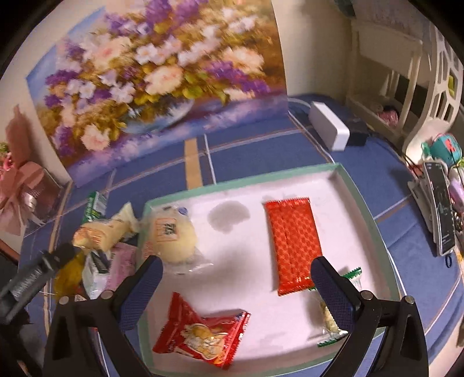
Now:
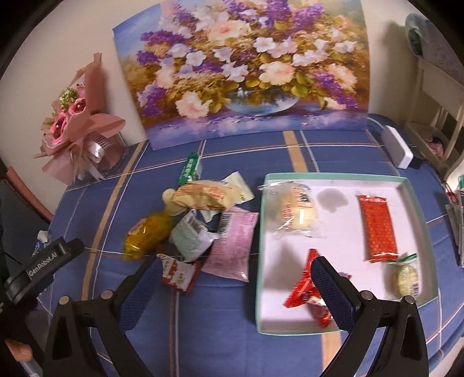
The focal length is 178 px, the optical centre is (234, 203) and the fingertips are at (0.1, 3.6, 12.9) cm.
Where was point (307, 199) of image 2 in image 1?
[173, 230]
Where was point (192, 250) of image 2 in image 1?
[93, 291]
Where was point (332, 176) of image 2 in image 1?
[227, 186]
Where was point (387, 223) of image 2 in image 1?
[309, 231]
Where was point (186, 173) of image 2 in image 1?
[87, 213]
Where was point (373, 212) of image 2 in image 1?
[287, 221]
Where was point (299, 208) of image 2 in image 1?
[160, 244]
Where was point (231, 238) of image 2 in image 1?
[113, 280]
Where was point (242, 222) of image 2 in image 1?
[122, 261]
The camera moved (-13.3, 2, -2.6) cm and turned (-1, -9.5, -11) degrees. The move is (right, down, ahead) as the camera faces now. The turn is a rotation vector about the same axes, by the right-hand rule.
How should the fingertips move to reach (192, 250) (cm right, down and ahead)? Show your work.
Match in image 1: (93, 291)
Lens distortion: too large to triangulate
Estimated depth ≈ 23.0 cm
Right of the camera ≈ -5.7 cm
Down from the camera ≈ 6.4 cm
From the fingertips = (right, down, depth) - fingertips = (-5.7, 6.4, 23.0) - (0.1, 3.6, 12.9) = (-5.8, 2.8, 10.1) cm
Between the fingers? no
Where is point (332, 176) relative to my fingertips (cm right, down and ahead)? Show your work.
Match in image 1: (227, 186)
Lens distortion: too large to triangulate
Estimated depth ≈ 26.2 cm
Right of the camera ≈ 16.3 cm
Down from the camera ≈ -4.5 cm
From the fingertips = (right, down, depth) - fingertips = (16.3, -4.5, 26.2) - (0.1, 3.6, 12.9) = (16.2, -8.1, 13.3) cm
Between the fingers? no
